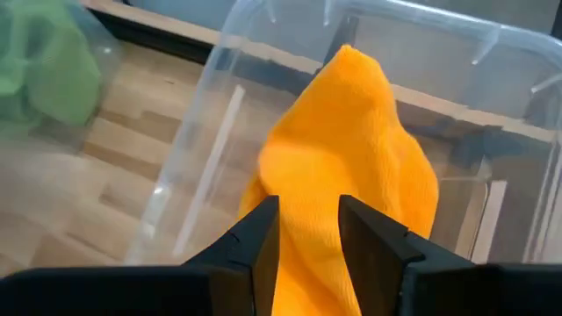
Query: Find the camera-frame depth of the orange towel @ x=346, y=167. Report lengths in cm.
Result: 18.0 centimeters
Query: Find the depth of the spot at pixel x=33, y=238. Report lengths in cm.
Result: 31.3 centimeters
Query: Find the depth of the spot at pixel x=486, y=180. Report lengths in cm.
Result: 26.2 centimeters
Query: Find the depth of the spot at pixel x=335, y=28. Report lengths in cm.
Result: 16.8 centimeters
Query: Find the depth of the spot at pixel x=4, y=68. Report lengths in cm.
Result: 25.2 centimeters
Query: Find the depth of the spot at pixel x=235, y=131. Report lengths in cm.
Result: 30.6 centimeters
